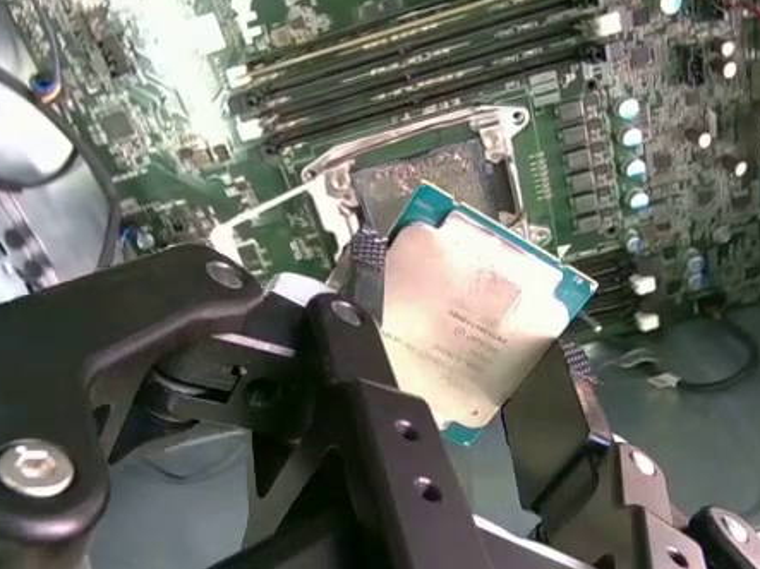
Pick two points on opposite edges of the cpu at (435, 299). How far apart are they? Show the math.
Physical span ≈ 4.2 cm
Endpoints: (378, 260), (532, 366)
Span in the image = √((532 - 378)² + (366 - 260)²) = 187 px
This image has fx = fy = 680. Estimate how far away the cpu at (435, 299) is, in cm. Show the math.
Distance from the camera = focal length · physical span / span in the image = 680 · 4.2 / 187 = 15.3 cm
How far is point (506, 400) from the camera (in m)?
0.160
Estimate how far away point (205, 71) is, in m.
0.283
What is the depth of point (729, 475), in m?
0.249
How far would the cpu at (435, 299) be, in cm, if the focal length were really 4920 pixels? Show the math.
Distance from the camera = focal length · physical span / span in the image = 4920 · 4.2 / 187 = 110.5 cm
